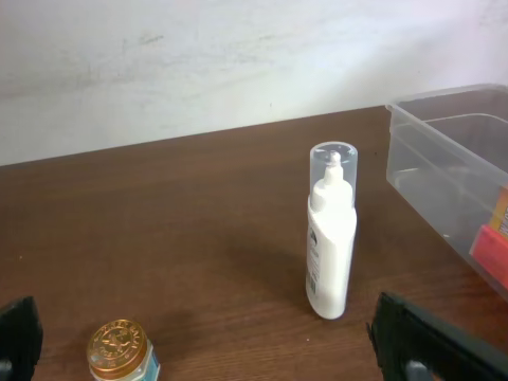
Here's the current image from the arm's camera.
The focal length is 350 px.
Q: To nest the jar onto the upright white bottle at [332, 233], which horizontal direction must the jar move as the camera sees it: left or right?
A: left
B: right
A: B
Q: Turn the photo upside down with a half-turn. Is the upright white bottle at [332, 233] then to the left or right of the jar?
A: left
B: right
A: A
